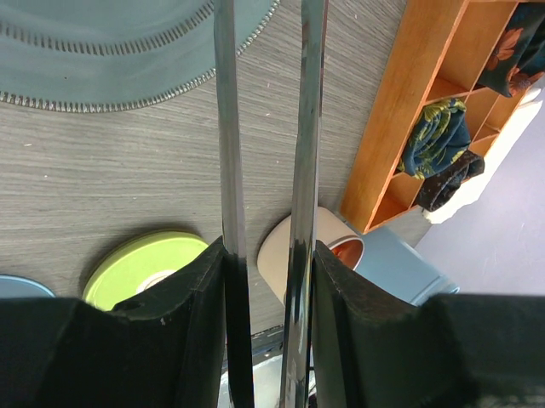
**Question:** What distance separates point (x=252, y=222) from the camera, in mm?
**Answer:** 344 mm.

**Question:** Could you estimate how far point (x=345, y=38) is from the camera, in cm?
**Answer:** I'd say 26.4 cm.

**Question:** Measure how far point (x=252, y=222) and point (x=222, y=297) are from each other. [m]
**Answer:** Around 0.229 m.

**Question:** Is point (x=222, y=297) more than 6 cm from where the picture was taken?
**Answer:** yes

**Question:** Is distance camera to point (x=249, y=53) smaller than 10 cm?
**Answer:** no

